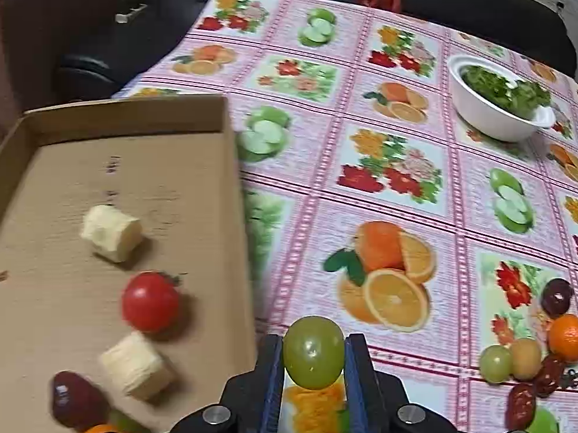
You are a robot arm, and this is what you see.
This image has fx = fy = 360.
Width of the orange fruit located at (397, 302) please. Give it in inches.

2.0 inches

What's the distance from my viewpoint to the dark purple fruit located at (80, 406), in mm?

139 millimetres

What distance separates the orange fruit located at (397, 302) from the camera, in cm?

23.3 centimetres

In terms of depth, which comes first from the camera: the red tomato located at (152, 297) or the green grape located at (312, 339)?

the green grape

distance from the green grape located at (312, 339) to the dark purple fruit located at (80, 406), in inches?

4.9 inches

